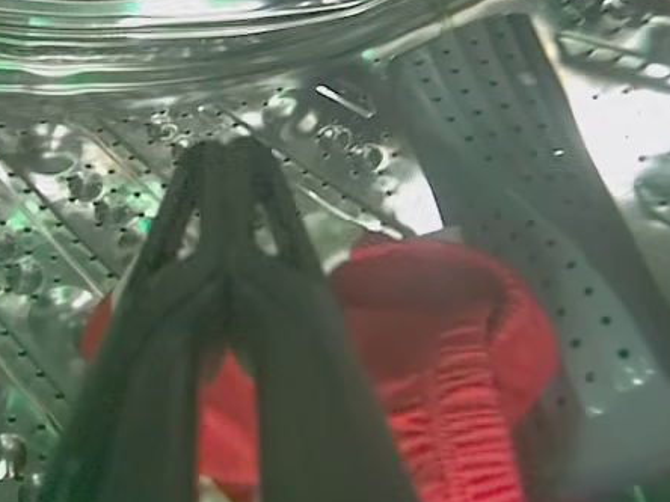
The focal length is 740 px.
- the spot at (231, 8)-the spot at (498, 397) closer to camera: the spot at (498, 397)
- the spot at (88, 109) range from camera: 29.7 cm
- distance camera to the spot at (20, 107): 28.6 cm
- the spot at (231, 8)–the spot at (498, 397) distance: 20.4 cm
